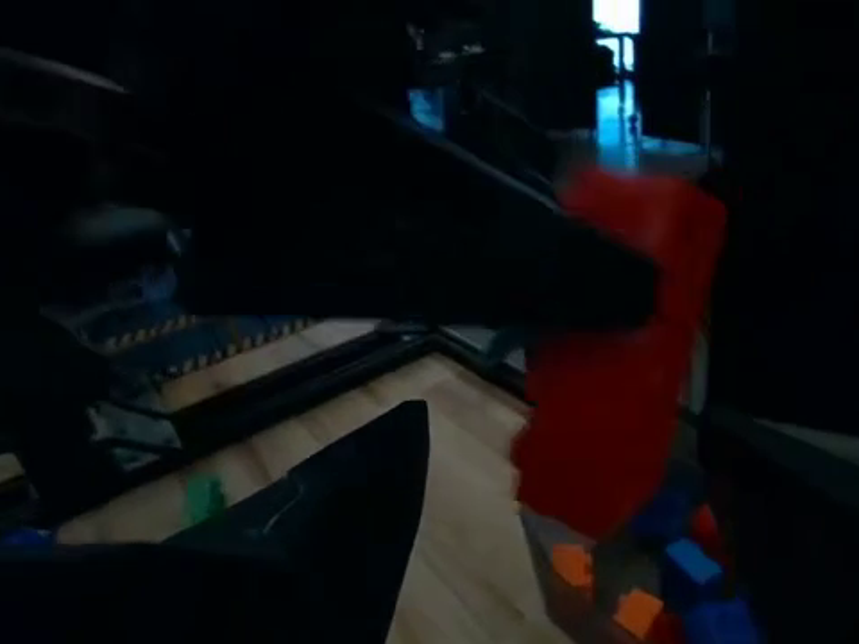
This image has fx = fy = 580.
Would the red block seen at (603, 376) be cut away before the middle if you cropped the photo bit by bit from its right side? yes
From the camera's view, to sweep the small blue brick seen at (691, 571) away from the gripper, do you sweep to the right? yes
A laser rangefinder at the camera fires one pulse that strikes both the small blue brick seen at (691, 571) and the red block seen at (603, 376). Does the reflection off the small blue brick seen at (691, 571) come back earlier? no
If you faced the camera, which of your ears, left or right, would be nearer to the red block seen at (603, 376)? left
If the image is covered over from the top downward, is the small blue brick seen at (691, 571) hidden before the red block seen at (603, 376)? no
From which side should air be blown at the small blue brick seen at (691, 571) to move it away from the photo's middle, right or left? left
